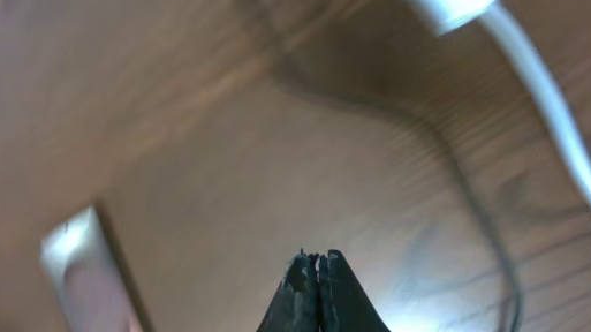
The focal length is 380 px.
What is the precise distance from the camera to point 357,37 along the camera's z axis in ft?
1.01

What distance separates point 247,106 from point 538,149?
0.766ft

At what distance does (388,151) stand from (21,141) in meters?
0.38

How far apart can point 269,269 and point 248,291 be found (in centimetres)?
2.6

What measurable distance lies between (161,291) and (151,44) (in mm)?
233

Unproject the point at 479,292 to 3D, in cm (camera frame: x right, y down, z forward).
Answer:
(13.4, 9.2, 27.0)

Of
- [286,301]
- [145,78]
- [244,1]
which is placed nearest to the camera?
[286,301]

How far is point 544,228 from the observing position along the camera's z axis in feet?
0.86

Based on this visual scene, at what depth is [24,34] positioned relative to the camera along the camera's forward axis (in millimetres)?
411

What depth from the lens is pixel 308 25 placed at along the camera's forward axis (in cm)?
32.2

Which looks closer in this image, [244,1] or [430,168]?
[430,168]

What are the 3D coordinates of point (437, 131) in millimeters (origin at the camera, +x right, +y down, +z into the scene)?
(110, -26, 286)

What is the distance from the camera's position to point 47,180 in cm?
38.5

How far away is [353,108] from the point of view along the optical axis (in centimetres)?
30.5

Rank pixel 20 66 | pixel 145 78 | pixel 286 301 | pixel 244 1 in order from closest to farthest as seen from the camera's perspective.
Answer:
1. pixel 286 301
2. pixel 244 1
3. pixel 145 78
4. pixel 20 66

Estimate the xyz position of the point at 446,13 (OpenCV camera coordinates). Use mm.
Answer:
(115, -116, 274)

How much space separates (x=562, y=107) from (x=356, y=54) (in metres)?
0.16

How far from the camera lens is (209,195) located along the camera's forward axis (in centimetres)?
33.5

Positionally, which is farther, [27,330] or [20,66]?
[20,66]

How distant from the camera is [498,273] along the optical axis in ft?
0.88

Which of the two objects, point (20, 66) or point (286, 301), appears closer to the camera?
point (286, 301)

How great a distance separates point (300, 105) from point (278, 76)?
34mm

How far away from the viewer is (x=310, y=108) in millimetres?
315
